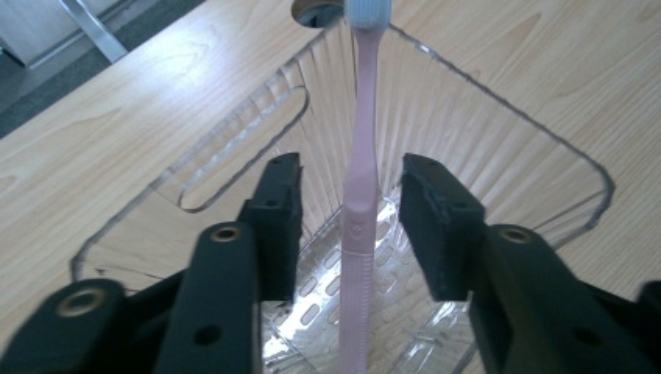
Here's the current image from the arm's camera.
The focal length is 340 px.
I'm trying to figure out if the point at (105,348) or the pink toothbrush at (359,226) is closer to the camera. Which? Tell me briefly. Looks like the point at (105,348).
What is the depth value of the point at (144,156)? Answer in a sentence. That's 234 millimetres.
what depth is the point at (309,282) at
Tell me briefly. Approximately 186 millimetres.
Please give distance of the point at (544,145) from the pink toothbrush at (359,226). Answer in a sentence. That's roughly 57 millimetres.
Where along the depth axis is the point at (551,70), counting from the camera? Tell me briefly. 227 millimetres from the camera.
